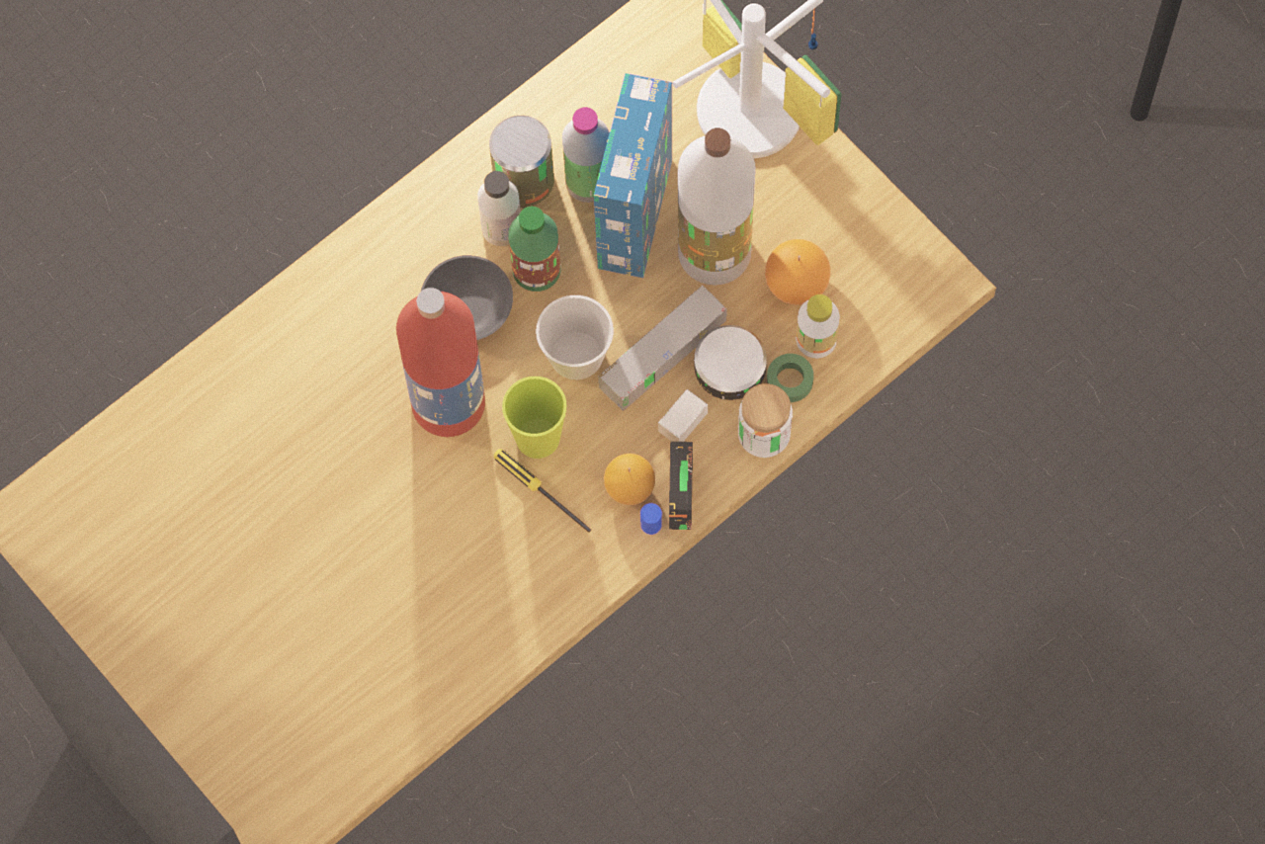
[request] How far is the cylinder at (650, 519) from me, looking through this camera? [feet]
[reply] 12.8
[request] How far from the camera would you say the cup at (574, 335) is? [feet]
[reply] 13.2
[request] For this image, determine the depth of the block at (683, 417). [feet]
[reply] 12.9
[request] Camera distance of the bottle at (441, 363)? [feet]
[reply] 12.3
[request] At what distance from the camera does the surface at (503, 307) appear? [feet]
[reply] 13.2
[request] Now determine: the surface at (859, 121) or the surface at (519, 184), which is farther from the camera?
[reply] surface at (859, 121)
